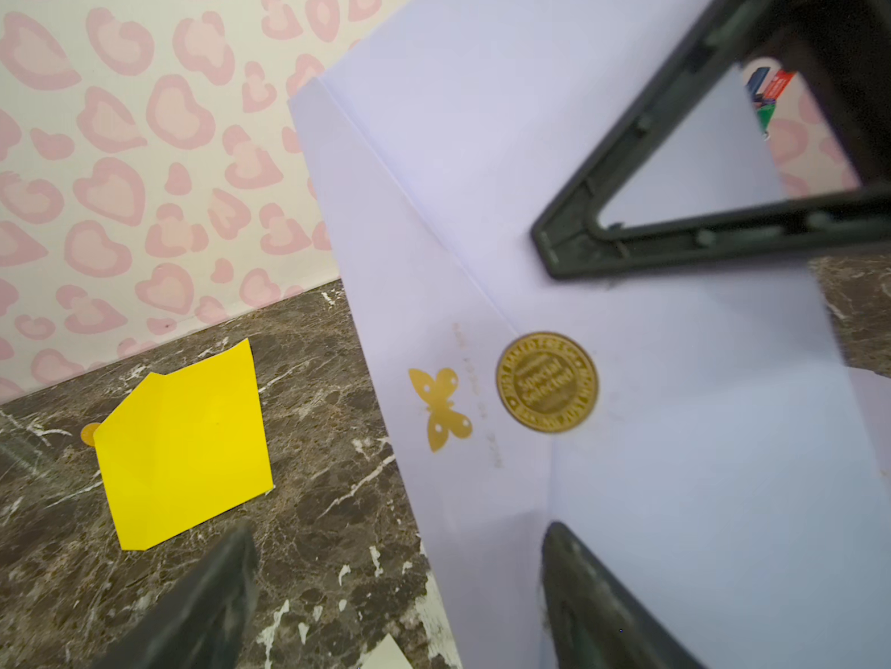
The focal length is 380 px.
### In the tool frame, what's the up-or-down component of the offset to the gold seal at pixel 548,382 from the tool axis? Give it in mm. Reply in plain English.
Measured in the wrist cam image, the gold seal at pixel 548,382's vertical distance from the end effector's aim line is 33 millimeters up.

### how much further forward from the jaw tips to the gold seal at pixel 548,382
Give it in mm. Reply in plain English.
The approach depth from the fingertips to the gold seal at pixel 548,382 is about 17 millimeters.

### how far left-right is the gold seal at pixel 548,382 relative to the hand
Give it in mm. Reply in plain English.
The off-center distance of the gold seal at pixel 548,382 from the gripper centerline is 38 millimeters to the right.

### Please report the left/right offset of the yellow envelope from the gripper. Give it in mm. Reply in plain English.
The left/right displacement of the yellow envelope relative to the tool tip is 220 millimeters to the left.

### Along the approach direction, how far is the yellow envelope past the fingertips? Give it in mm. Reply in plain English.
The axial distance from the jaws to the yellow envelope is 239 millimeters.

